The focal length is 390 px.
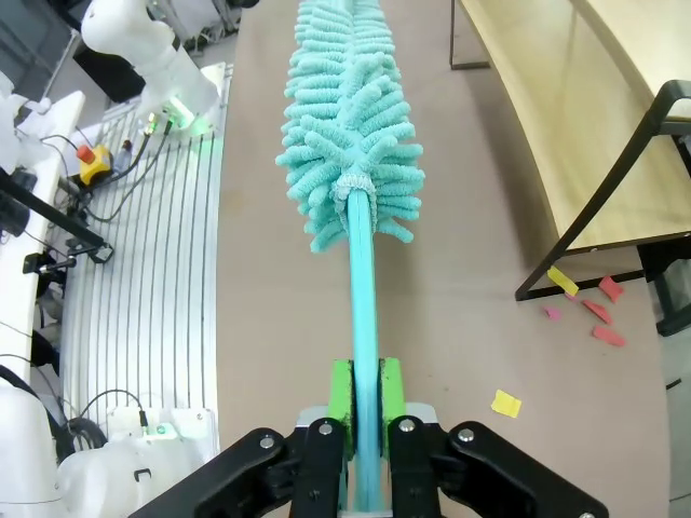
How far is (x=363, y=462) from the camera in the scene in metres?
0.13

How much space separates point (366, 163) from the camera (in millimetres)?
164

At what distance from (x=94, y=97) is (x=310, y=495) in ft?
9.50

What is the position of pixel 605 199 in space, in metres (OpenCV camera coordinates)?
(0.172, -0.045, 0.214)

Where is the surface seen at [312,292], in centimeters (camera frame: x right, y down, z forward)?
(-4.1, 3.4, 50.8)

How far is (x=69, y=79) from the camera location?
2355 mm

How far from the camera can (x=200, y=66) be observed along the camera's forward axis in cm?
197.7

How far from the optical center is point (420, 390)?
44.3cm

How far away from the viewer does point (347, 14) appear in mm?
209

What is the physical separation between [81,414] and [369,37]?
0.87 metres

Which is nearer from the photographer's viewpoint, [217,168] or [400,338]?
[400,338]

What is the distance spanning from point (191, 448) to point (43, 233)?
59.5cm

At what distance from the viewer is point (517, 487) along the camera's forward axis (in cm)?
8.0

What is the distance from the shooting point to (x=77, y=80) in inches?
90.75

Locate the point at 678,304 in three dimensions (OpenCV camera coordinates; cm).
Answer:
(118.2, 13.4, 100.6)

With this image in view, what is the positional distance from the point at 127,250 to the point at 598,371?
0.87 metres

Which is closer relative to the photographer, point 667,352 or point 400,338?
point 400,338

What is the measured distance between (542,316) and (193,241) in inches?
24.53

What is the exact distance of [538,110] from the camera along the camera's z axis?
0.35 m

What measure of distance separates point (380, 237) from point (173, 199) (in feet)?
1.64

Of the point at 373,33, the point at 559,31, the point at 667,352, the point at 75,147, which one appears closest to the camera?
the point at 373,33

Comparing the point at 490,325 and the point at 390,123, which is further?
the point at 490,325

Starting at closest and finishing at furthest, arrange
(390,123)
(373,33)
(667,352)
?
1. (390,123)
2. (373,33)
3. (667,352)
